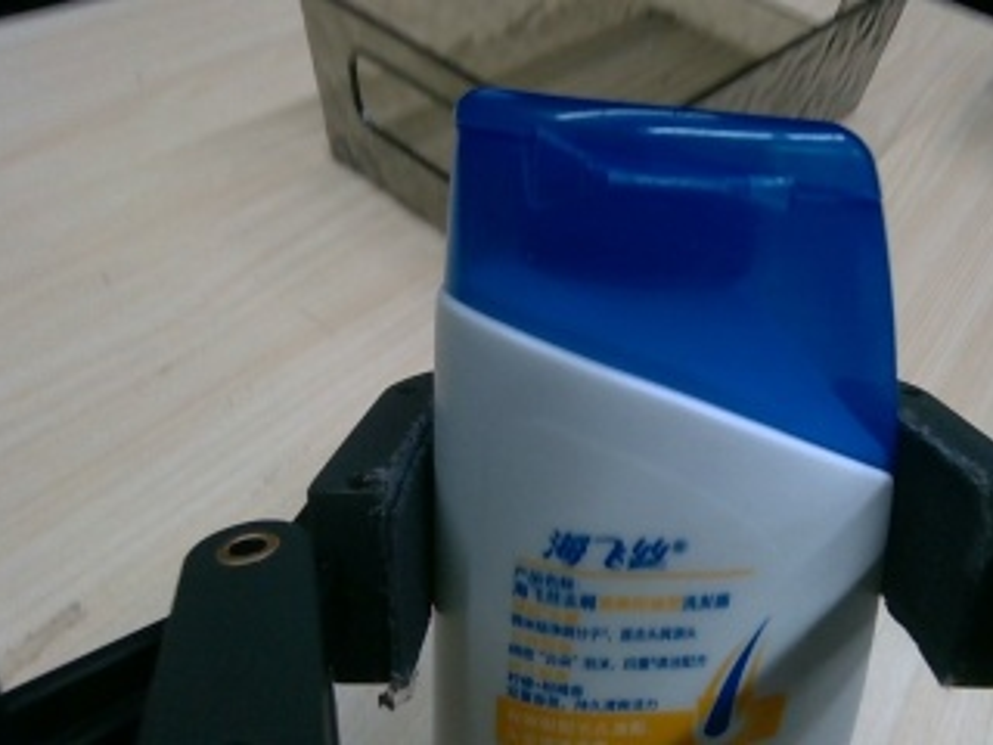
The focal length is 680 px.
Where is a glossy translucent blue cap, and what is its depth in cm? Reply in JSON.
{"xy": [668, 237], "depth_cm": 6.5}
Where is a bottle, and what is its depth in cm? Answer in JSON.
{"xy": [665, 343], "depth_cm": 6.6}
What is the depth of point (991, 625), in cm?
7.1
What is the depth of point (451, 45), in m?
0.327
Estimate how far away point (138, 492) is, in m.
0.196
